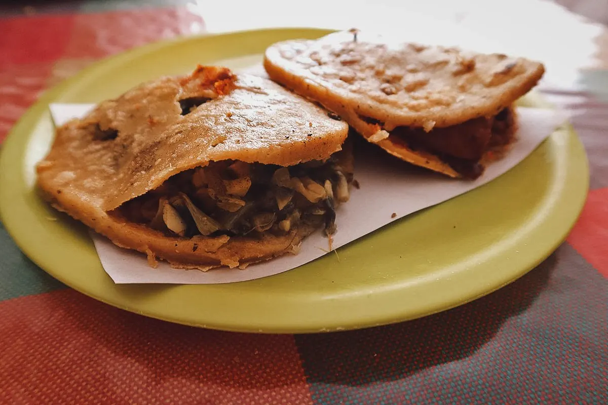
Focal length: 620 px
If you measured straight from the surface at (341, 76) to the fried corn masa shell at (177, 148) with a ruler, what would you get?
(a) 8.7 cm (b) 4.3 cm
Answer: (a)
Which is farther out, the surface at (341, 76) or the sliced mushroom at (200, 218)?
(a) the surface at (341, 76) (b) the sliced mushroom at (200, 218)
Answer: (a)
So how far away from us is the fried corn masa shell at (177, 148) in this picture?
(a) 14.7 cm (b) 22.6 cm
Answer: (b)
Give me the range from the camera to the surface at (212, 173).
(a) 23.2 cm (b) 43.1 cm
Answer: (a)
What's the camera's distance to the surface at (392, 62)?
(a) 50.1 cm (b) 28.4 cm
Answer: (b)
